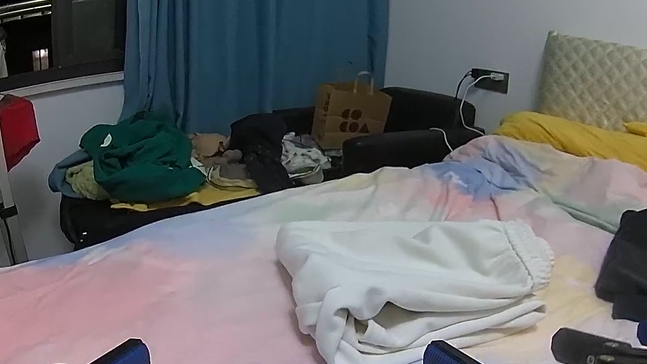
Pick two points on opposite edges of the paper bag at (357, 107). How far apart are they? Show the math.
True span ≈ 36.7 cm
Opposite edges: (313, 121), (390, 98)
Span in the image = √((390 - 313)² + (121 - 98)²) = 80 px
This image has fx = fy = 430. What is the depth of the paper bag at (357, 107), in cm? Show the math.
Depth = focal length × true span / span in the image = 430 × 36.7 / 80 = 197.3 cm
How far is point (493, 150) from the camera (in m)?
1.120
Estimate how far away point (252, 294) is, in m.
0.610
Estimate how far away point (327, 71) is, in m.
1.966
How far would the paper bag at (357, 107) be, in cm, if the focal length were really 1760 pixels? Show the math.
Depth = focal length × true span / span in the image = 1760 × 36.7 / 80 = 807.4 cm
